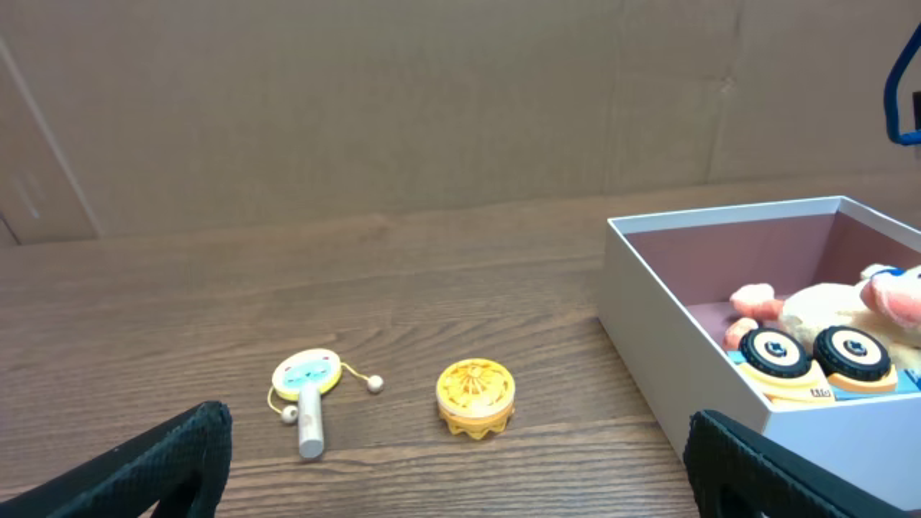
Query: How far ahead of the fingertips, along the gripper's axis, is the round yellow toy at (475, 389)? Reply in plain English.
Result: About 17 centimeters, forward only.
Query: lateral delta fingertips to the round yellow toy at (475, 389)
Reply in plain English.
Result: 1 centimeter right, approximately.
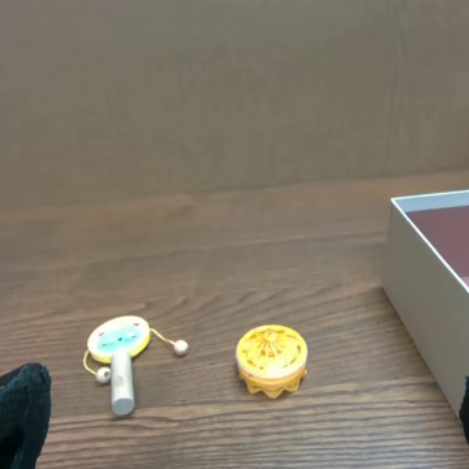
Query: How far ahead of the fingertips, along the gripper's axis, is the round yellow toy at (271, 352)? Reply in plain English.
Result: About 17 centimeters, forward only.
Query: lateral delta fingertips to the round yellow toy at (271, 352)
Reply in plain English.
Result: 1 centimeter right, approximately.
